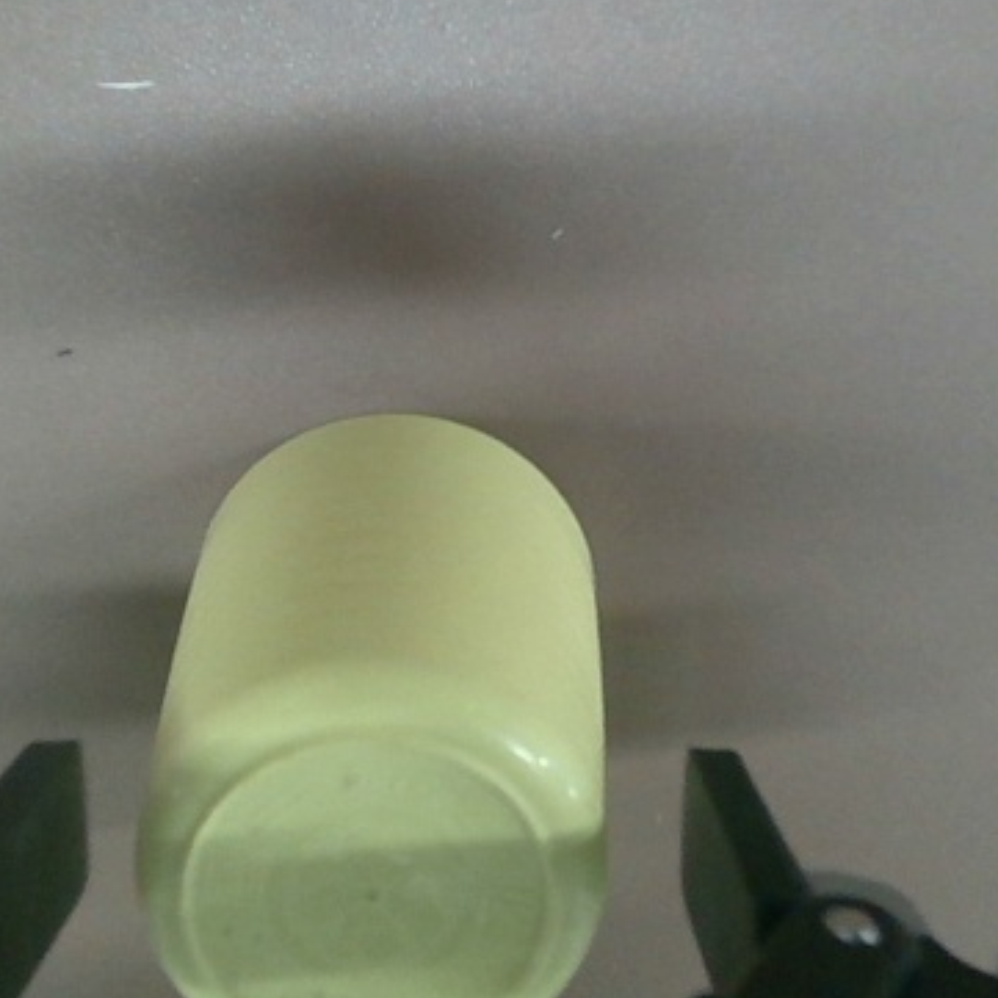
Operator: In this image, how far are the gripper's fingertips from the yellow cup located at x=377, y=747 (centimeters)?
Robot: 4.8
